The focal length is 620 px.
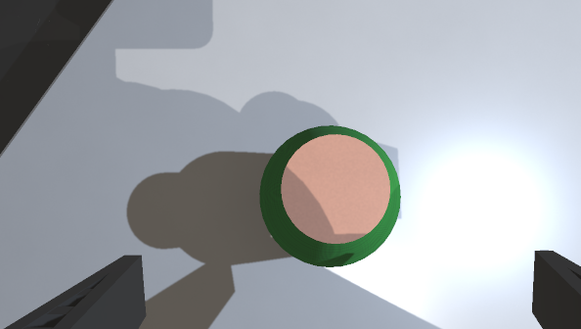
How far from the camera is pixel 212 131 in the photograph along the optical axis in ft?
1.075

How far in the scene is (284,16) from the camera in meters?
0.332

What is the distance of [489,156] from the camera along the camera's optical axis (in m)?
0.322

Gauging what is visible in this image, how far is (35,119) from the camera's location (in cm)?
33.1

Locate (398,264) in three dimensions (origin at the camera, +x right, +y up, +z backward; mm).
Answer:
(56, -52, -318)

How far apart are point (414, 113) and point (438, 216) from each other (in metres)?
0.056

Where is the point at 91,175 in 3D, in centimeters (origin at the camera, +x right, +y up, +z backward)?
(-10.3, -0.6, -32.8)

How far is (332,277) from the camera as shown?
12.56 inches

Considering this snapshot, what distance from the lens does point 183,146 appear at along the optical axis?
0.328m

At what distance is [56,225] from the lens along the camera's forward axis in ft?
1.069

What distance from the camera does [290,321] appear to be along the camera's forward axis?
318mm
